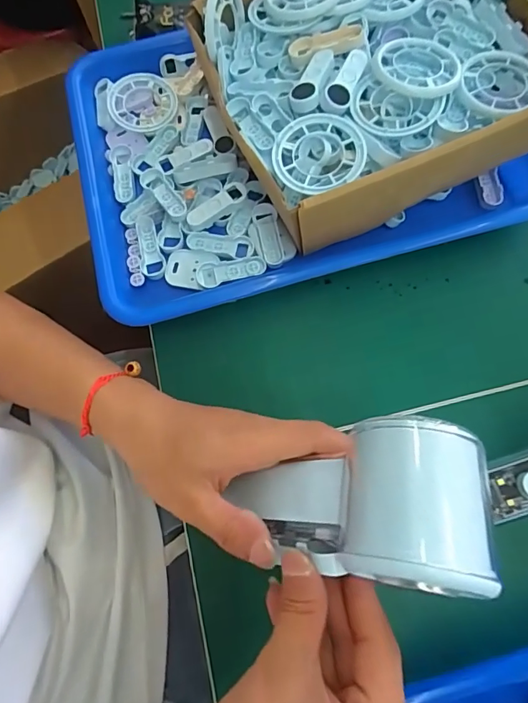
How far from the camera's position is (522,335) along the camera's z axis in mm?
323

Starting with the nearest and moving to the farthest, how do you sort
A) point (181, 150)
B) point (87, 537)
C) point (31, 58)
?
point (87, 537) → point (181, 150) → point (31, 58)

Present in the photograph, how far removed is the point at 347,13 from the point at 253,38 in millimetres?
67

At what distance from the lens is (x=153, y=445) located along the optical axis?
241 mm

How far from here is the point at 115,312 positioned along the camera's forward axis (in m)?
0.301

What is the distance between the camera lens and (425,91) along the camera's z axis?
26.2 cm

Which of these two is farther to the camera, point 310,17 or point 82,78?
point 82,78

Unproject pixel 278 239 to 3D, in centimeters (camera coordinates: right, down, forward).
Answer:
(1.1, -8.5, 32.9)

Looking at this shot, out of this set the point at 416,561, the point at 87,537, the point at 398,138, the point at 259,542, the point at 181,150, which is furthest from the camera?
the point at 181,150

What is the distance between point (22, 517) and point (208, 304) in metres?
0.164

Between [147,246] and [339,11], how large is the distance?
0.703 ft

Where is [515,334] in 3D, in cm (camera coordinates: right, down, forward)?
(17.7, -1.4, 32.4)

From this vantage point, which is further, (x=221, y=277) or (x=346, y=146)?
(x=221, y=277)

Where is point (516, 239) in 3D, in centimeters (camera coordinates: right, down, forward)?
(18.0, -8.2, 31.9)

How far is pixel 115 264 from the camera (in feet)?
1.051

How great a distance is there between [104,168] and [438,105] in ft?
0.816

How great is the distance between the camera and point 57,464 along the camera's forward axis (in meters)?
0.335

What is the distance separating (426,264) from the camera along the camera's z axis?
12.72 inches

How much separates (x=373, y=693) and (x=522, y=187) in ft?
1.053

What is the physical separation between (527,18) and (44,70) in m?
0.674

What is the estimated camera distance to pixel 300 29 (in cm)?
28.9

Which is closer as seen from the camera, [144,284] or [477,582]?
[477,582]

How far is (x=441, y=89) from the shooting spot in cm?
26.3
